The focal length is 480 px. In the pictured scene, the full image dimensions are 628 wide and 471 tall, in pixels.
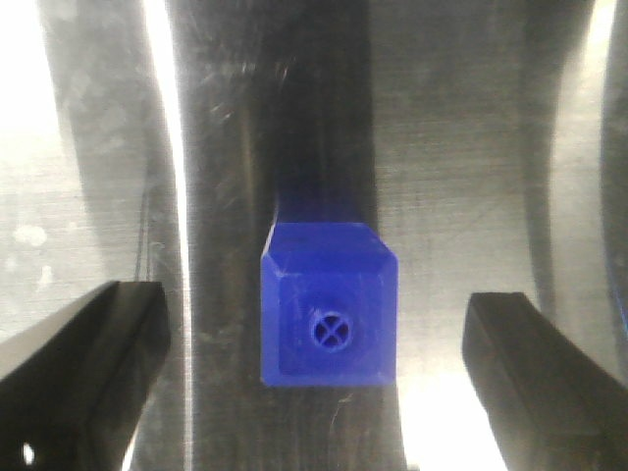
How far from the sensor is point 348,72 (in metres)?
0.220

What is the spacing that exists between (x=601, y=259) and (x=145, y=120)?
0.223 m

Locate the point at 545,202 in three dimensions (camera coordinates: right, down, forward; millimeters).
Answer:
(115, -5, 231)

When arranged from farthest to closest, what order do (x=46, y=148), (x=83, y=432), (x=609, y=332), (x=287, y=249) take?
(x=609, y=332) → (x=46, y=148) → (x=287, y=249) → (x=83, y=432)

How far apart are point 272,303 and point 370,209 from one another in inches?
3.34

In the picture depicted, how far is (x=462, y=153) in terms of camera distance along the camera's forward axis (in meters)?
0.227

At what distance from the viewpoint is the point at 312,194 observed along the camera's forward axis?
0.226 metres

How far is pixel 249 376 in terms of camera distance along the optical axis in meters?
0.231

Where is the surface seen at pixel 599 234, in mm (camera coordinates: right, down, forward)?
(141, 10, 233)

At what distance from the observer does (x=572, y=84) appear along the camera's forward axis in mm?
226

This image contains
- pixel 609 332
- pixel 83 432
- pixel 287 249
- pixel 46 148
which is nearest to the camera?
pixel 83 432

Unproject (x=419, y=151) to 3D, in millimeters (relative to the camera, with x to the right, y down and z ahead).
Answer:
(54, -29, 226)

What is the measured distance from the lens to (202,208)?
0.734 ft

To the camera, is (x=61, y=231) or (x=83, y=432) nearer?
(x=83, y=432)

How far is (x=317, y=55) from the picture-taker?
0.715ft

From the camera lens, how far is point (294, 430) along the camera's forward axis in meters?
0.236

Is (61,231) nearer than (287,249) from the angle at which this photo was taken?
No

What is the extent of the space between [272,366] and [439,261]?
106 mm

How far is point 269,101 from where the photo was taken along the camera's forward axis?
0.220 metres

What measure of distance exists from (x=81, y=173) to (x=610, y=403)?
21.0 cm

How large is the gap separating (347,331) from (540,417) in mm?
87

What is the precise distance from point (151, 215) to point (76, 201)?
33mm

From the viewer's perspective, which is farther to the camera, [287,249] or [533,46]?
[533,46]
